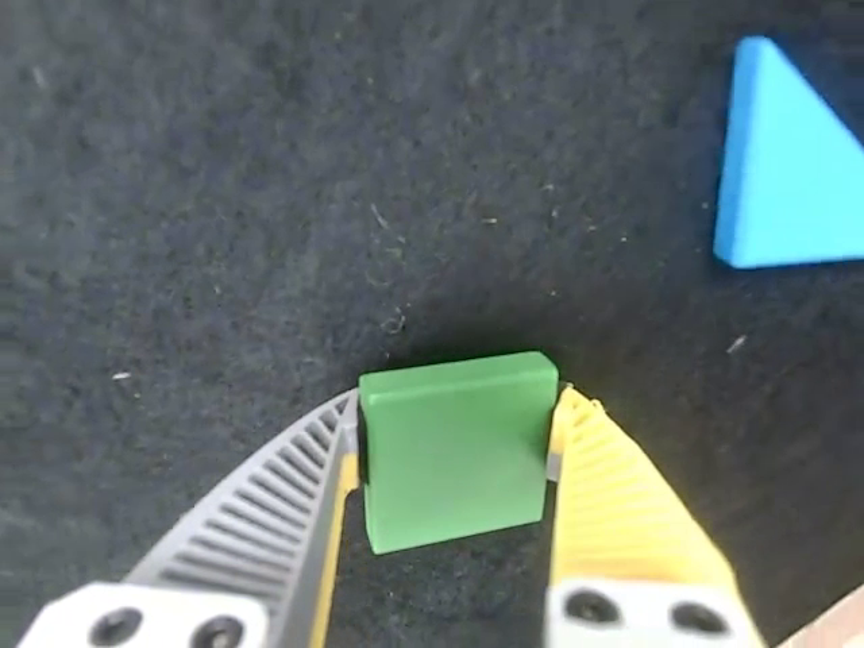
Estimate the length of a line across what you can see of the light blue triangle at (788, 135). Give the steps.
Physical size ≈ 3.2 cm
Edges: (788, 58), (788, 265)
Size in pixels = 265 − 58 = 207 px
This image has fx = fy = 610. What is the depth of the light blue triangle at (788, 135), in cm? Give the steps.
Depth = focal length × physical size / size in pixels = 610 × 3.2 / 207 = 9.4 cm
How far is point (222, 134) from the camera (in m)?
0.10
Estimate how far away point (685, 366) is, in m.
0.12
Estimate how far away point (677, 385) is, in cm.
11.8
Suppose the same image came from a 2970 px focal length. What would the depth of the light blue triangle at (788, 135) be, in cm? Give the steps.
Depth = focal length × physical size / size in pixels = 2970 × 3.2 / 207 = 45.9 cm
